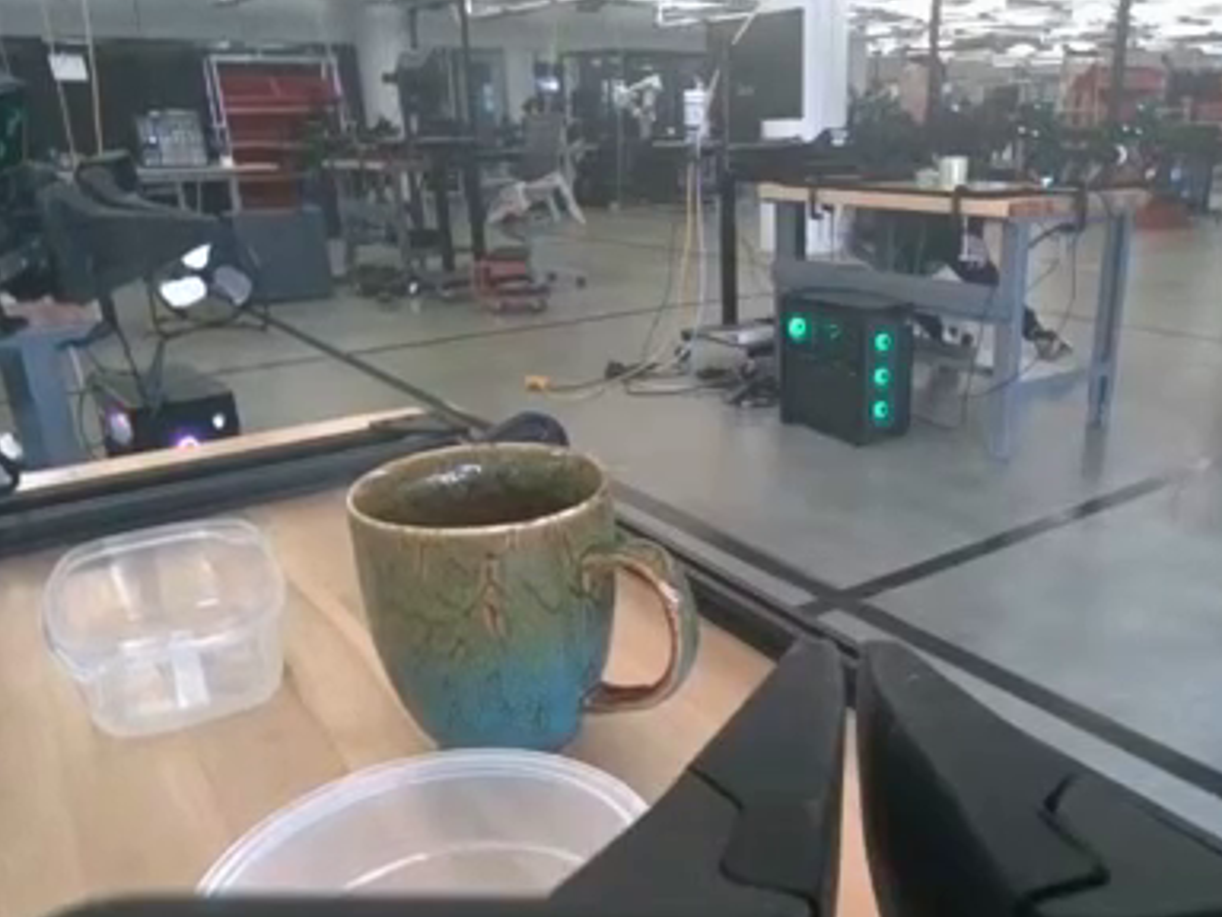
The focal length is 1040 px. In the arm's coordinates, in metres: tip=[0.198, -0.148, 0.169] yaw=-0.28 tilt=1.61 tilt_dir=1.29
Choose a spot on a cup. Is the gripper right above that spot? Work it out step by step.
Cup: at (488, 546)
Going straight down, the gripper lands: below the picture
Offset right in the picture ≈ -0.102 m
Offset up in the picture ≈ 0.244 m
Picture right, in the arm's axes = (cos(yaw), sin(yaw)) = (cos(-0.28), sin(-0.28)) = (0.961, -0.276)
Picture up, in the arm's axes = (-sin(yaw), cos(yaw)) = (0.276, 0.961)
Move = offset right × picture right + offset up × picture up = -0.102 × (0.961, -0.276) + 0.244 × (0.276, 0.961) = (-0.031, 0.263) m
Target = tip + move = (0.198, -0.148) + (-0.031, 0.263) = (0.167, 0.115) m
Distance to move = √((-0.031)² + 0.263²) = 0.265 m
Lined up (within 0.02 m)? 0.265 ≥ 0.02, so no
